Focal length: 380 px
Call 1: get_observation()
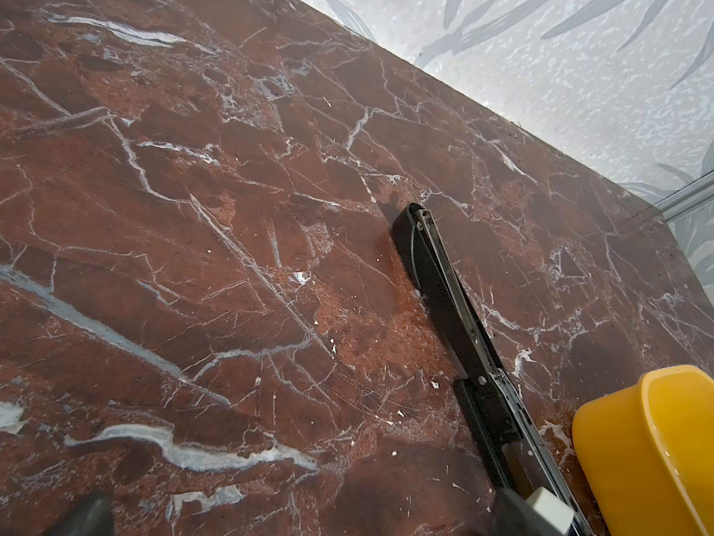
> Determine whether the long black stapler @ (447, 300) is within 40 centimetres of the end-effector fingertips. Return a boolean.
True
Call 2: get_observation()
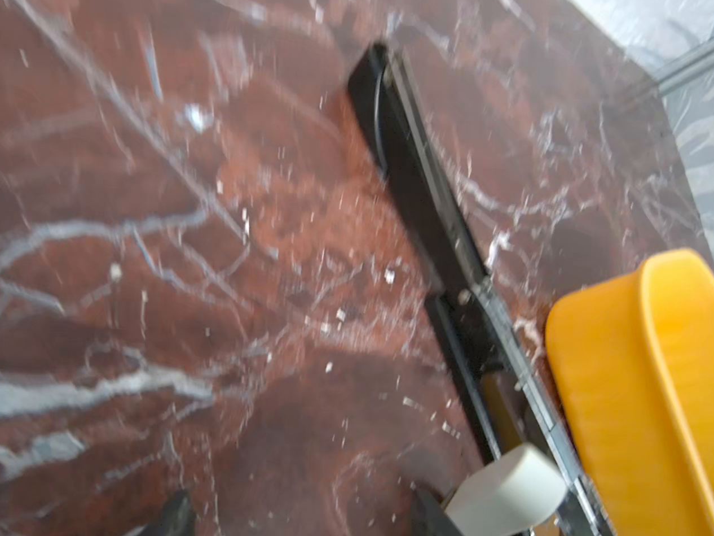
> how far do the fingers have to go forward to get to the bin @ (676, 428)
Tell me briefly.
8.8 centimetres or so.
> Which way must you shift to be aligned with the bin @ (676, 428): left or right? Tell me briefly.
Right!
